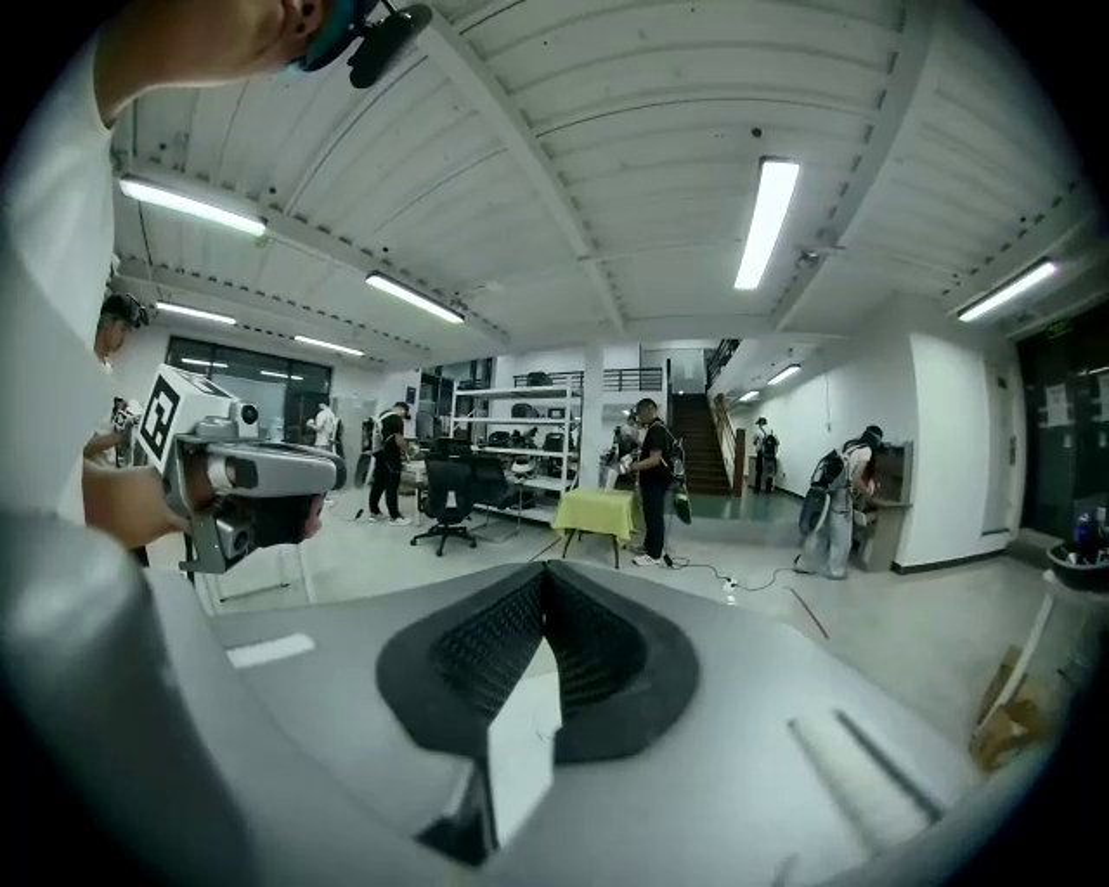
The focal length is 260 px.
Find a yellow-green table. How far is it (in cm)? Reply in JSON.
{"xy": [593, 515], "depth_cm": 239.9}
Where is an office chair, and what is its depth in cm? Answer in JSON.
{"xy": [447, 492], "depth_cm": 248.8}
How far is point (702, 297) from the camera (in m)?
2.65
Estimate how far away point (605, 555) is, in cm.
265.4
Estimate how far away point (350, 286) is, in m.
2.58
